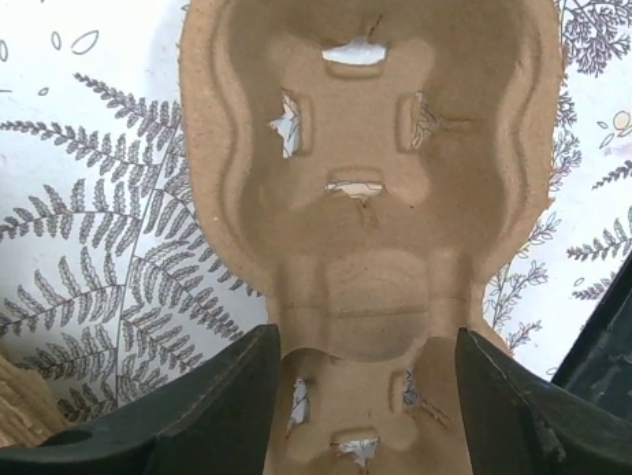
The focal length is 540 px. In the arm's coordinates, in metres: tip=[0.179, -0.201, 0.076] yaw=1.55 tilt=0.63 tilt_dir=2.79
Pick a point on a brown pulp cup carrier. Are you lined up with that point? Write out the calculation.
Brown pulp cup carrier: pixel (372, 236)
Going straight down, the gripper lands at: (355, 319)
Error right in the picture ≈ 0.009 m
Error up in the picture ≈ 0.023 m
Picture right, in the arm's axes = (cos(yaw), sin(yaw)) = (cos(1.55), sin(1.55)) = (0.021, 1.000)
Picture up, in the arm's axes = (-sin(yaw), cos(yaw)) = (-1.000, 0.021)
Move = error right × picture right + error up × picture up = 0.009 × (0.021, 1.000) + 0.023 × (-1.000, 0.021) = (-0.023, 0.009) m
New position = tip + move = (0.179, -0.201) + (-0.023, 0.009) = (0.156, -0.192) m
Distance to move = √((-0.023)² + 0.009²) = 0.025 m
Lined up (within 0.02 m)? 0.025 ≥ 0.02, so no
